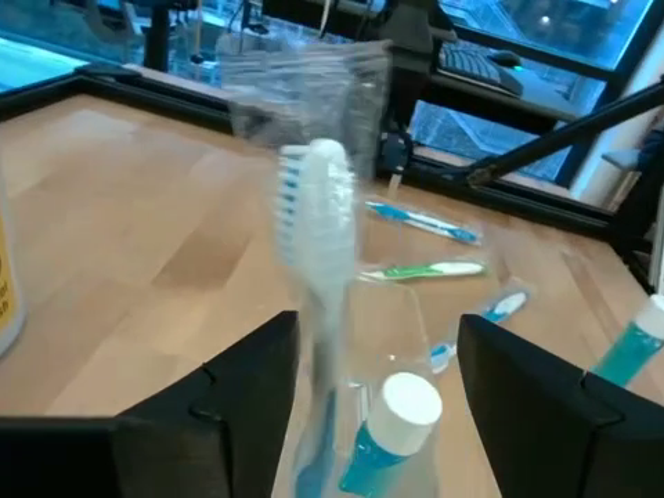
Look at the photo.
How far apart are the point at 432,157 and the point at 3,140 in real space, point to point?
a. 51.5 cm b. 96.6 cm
a. 51.5 cm
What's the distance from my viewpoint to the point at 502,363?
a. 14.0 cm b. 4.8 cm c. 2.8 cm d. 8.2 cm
d. 8.2 cm
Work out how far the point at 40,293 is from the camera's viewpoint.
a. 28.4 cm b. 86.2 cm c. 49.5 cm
a. 28.4 cm
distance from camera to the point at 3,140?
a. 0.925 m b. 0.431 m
b. 0.431 m
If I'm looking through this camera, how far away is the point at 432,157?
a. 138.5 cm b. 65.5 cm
b. 65.5 cm
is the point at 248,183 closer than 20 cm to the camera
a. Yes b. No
b. No
